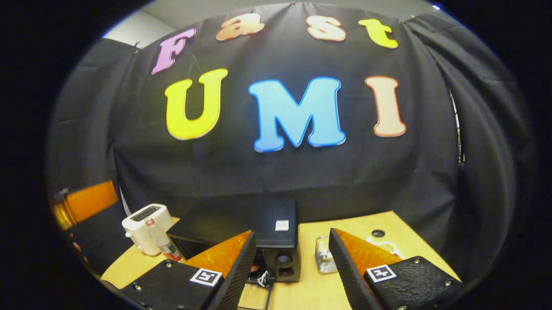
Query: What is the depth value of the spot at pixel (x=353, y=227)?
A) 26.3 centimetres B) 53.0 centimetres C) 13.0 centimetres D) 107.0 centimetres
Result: B
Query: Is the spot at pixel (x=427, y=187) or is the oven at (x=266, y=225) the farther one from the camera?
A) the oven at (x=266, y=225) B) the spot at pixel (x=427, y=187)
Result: B
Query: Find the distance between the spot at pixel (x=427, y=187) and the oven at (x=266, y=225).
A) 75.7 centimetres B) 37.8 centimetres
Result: A
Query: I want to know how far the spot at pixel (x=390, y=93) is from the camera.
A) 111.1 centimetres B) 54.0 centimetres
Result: B
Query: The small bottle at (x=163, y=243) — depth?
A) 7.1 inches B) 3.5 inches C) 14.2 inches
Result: C
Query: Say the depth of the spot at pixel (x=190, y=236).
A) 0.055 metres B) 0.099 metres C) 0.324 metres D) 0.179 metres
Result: C
